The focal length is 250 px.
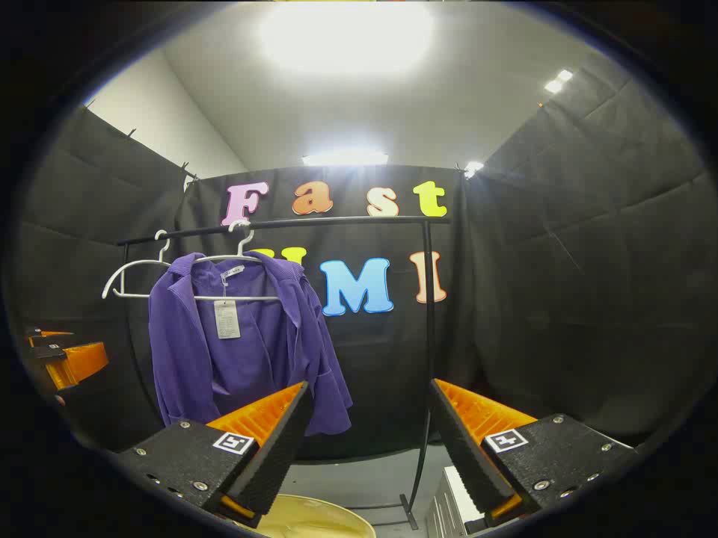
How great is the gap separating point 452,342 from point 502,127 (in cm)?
288.7

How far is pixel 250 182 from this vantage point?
129.5 cm

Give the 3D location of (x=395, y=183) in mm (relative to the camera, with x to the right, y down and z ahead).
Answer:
(213, -587, 1346)

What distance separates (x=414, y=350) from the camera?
42.19 inches

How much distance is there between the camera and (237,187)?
127.0 centimetres

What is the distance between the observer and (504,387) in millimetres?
695

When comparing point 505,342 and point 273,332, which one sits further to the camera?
point 505,342

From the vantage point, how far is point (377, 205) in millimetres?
1290

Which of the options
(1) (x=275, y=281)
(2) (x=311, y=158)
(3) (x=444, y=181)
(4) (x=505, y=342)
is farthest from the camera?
(2) (x=311, y=158)

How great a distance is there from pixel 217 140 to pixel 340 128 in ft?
5.125

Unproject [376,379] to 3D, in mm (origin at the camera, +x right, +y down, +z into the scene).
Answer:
(79, 605, 1034)

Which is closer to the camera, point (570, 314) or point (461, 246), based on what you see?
point (570, 314)

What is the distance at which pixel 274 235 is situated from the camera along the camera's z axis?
3.919 ft

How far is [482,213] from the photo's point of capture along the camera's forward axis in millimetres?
1041

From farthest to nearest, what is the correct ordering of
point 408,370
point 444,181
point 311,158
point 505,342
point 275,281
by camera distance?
point 311,158 → point 444,181 → point 408,370 → point 505,342 → point 275,281

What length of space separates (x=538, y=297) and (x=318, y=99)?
8.701ft

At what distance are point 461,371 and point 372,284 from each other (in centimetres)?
67.8

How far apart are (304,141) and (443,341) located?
2.912 meters

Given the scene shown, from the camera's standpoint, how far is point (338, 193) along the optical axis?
1307 mm

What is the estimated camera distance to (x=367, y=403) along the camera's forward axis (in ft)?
3.296

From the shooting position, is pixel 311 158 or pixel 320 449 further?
pixel 311 158

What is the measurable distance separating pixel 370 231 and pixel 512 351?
0.923m

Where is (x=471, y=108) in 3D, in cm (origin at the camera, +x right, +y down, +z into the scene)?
(121.1, -204.2, 185.1)
